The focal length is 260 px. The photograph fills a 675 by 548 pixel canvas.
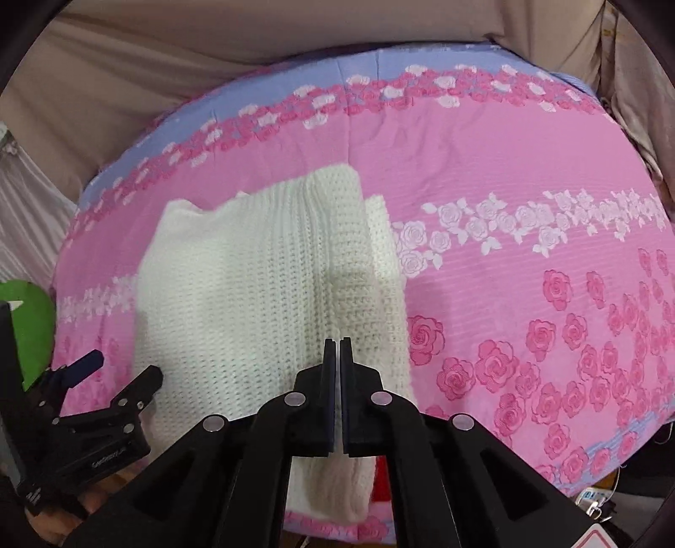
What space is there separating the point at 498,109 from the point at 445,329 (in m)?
0.331

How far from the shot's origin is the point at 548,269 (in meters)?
0.185

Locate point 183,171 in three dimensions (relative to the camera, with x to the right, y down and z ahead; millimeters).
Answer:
(-258, -183, 348)

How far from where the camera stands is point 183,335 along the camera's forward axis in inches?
6.18

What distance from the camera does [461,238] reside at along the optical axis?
0.698 feet

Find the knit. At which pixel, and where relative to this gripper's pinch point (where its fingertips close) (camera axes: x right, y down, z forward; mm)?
[252,304], offset (-56, -23, 29)

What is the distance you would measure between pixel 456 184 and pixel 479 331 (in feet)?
0.477

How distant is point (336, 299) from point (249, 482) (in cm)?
11.0

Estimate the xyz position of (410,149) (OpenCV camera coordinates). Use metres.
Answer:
(0.080, -0.150, 0.260)

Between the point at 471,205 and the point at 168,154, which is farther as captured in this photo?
the point at 168,154

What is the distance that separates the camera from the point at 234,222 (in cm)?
19.5

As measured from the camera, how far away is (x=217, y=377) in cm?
14.4

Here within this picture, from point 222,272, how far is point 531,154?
0.356m

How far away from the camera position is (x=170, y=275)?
0.175m

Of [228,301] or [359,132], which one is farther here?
[359,132]

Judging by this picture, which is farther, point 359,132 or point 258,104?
point 258,104

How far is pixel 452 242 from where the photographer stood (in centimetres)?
21.4

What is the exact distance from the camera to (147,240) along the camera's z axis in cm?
30.9
